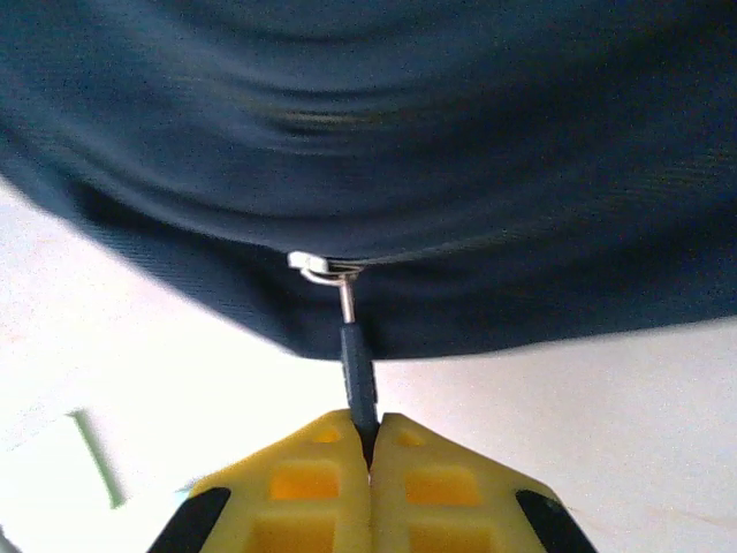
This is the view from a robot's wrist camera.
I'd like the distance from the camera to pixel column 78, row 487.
23 cm.
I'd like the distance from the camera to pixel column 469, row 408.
15 cm.
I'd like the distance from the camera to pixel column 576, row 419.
14 cm.
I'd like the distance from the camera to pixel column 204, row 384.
19 cm.
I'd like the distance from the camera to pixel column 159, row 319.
20 cm.
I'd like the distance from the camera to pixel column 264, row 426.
18 cm.
